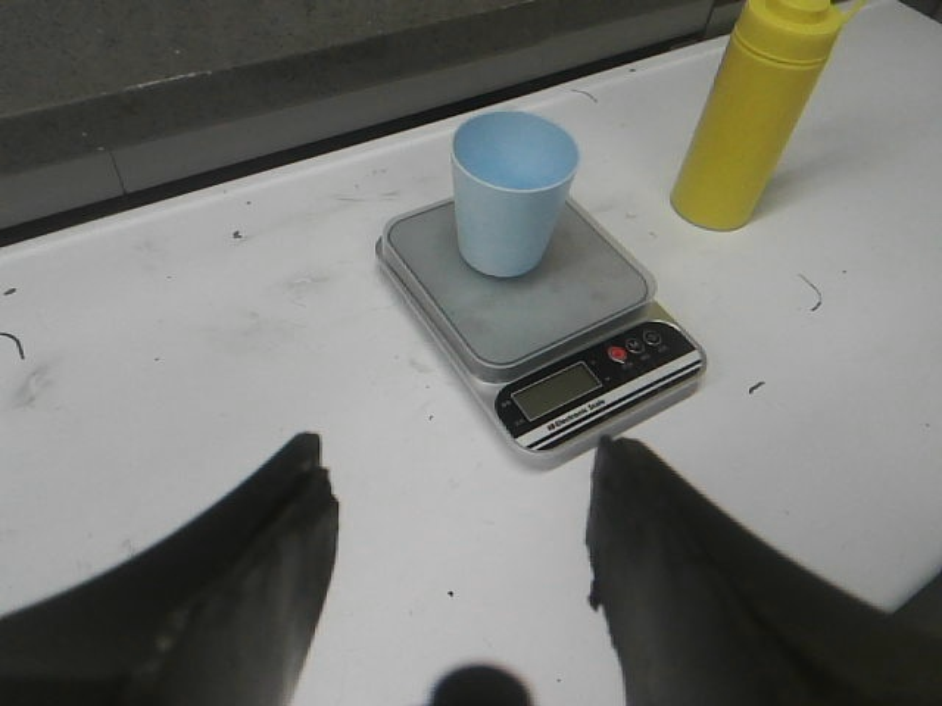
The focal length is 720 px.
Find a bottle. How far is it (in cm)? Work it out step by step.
Position in the image: (780, 44)
Endpoints: (716, 79), (795, 121)
Apparent size = sqrt((795 - 716)^2 + (121 - 79)^2) = 89 px
True size ≈ 6.0 cm
Distance from the camera = focal length * true size / apparent size = 720 * 6.0 / 89 = 48.5 cm
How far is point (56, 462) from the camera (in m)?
0.399
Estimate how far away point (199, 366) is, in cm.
44.8
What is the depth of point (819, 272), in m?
0.545
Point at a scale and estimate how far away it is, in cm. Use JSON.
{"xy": [567, 349], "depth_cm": 44.3}
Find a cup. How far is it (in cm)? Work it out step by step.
Position in the image: (515, 161)
Endpoints: (515, 112), (515, 275)
Apparent size = 275 - 112 = 163 px
True size ≈ 9.9 cm
Distance from the camera = focal length * true size / apparent size = 720 * 9.9 / 163 = 43.7 cm
